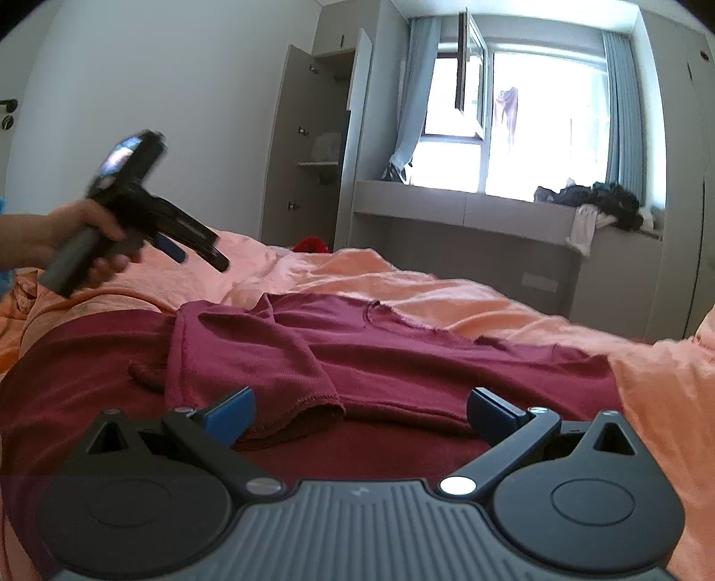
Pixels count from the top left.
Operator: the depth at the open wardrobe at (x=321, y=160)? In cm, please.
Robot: 222.2 cm from the camera.
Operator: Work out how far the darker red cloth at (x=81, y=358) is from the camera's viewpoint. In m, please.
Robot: It's 0.177 m away.
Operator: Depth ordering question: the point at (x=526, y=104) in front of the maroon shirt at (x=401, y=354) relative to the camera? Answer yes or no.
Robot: No.
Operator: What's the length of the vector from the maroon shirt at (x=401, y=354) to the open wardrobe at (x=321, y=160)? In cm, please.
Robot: Somewhere around 231.5 cm.
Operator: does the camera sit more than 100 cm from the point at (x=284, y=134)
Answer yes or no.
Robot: Yes.
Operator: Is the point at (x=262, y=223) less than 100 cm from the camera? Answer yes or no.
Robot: No.
